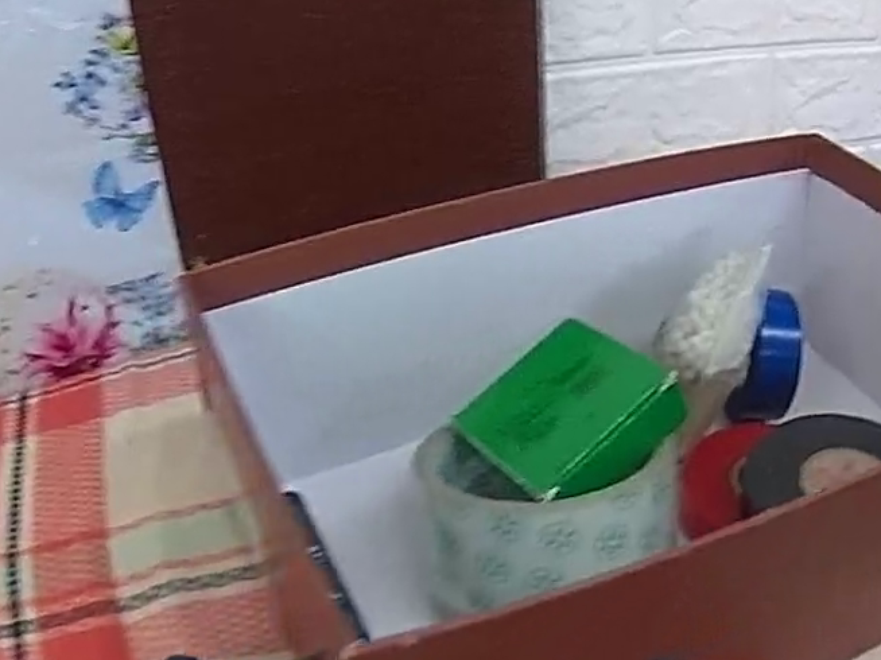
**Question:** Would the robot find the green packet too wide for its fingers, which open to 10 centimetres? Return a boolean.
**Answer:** false

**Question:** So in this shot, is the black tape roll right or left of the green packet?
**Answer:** right

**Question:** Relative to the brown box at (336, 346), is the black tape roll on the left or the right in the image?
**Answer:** right

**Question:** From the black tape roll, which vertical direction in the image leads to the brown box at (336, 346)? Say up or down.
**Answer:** up

